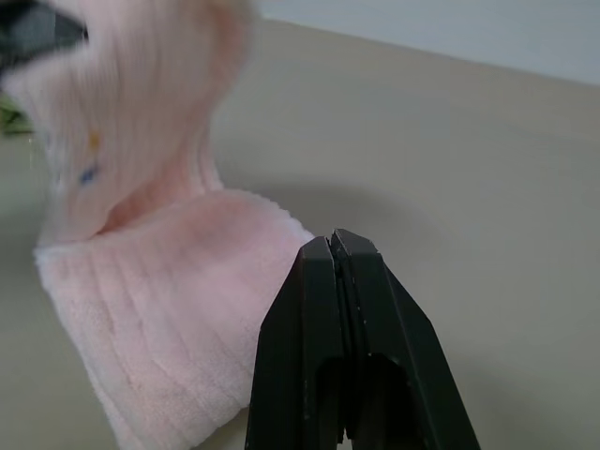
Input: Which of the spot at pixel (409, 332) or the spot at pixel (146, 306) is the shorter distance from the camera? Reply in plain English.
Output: In this photo, of the spot at pixel (409, 332) and the spot at pixel (146, 306), the one closer to the camera is the spot at pixel (409, 332).
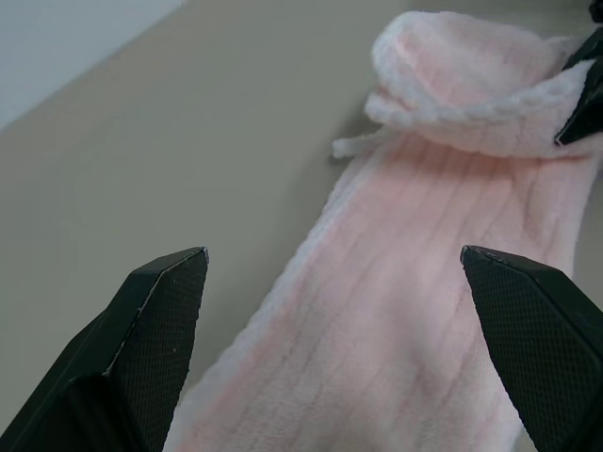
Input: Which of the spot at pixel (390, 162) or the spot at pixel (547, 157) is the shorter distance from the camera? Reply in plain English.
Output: In this photo, of the spot at pixel (390, 162) and the spot at pixel (547, 157), the one closer to the camera is the spot at pixel (547, 157).
